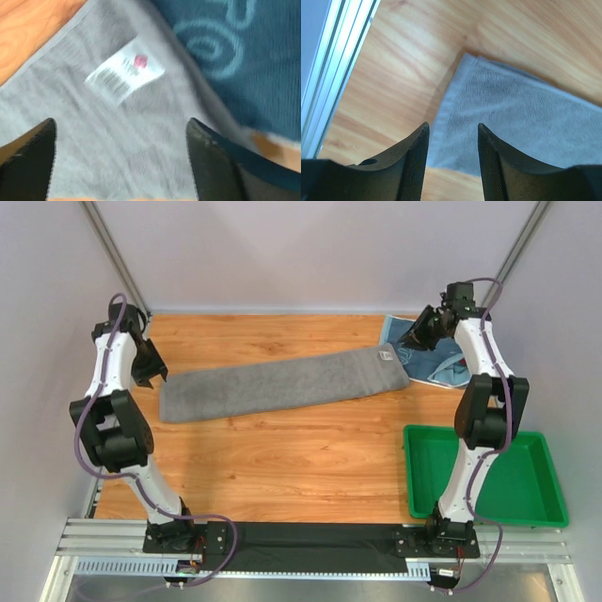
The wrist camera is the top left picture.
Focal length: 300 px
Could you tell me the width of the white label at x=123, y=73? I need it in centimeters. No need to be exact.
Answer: 3 centimeters
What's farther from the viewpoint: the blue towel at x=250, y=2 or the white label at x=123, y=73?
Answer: the white label
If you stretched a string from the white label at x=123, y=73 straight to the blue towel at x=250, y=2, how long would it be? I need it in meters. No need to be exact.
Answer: 0.09 meters
